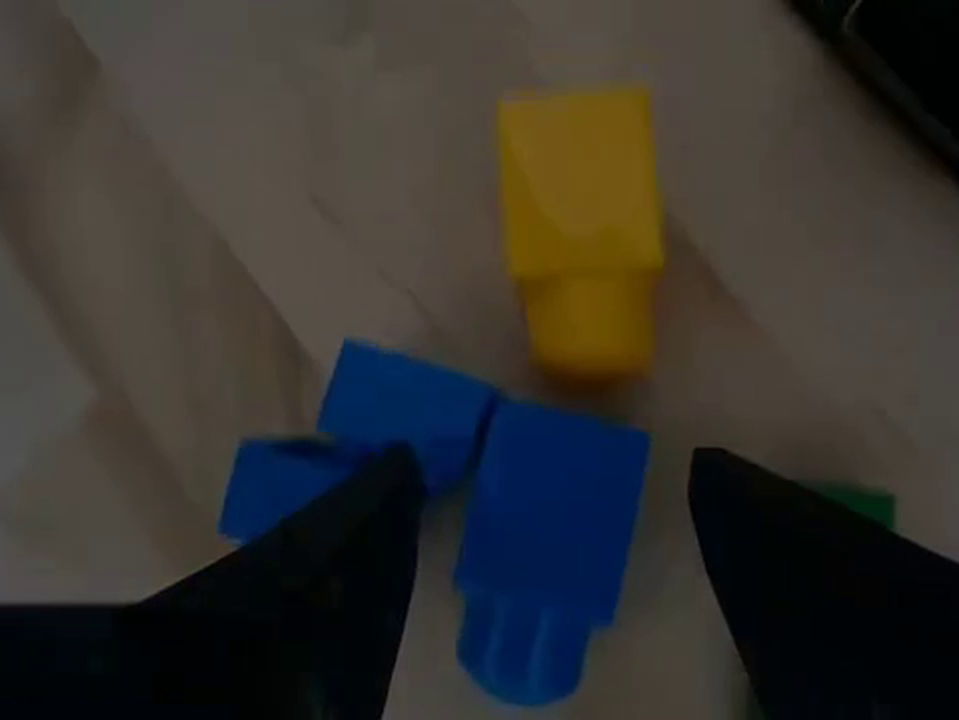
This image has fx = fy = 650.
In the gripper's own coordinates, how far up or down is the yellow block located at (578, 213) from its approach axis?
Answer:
up by 1.6in
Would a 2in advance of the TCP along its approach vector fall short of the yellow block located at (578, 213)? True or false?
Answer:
false
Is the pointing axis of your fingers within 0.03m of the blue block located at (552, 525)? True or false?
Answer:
true
